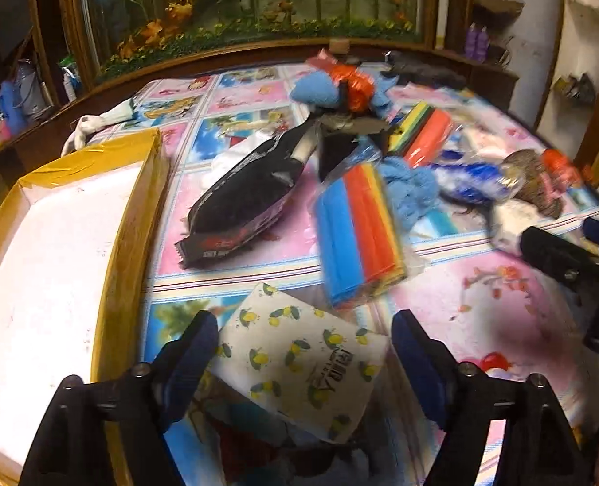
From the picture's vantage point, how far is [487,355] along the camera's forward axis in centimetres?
12.2

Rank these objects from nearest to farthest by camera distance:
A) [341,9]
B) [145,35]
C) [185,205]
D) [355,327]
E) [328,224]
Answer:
[355,327], [328,224], [185,205], [145,35], [341,9]

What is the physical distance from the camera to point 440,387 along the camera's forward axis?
0.064 metres

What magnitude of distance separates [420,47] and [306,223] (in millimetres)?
1454

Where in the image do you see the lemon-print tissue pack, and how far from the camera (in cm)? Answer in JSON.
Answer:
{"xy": [304, 353], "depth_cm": 10.8}

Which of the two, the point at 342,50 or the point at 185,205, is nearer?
the point at 185,205

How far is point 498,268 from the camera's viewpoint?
16.3 centimetres

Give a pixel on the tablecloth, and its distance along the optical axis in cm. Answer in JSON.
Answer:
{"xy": [247, 260], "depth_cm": 17.7}

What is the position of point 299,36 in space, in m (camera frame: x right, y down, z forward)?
(-0.002, -0.989, 1.036)

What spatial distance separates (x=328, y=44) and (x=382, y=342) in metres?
1.346

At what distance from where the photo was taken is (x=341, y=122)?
18.8 cm

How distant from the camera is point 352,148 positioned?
0.598 feet

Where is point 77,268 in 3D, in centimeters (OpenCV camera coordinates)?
(-18.2, 2.1, 16.9)

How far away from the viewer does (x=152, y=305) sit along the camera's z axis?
0.155m

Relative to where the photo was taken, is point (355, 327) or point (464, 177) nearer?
point (355, 327)

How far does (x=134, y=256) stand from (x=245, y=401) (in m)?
0.108

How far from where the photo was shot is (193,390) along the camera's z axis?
0.267 feet

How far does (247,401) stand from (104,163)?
11.23 inches

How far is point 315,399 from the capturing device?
0.096 meters
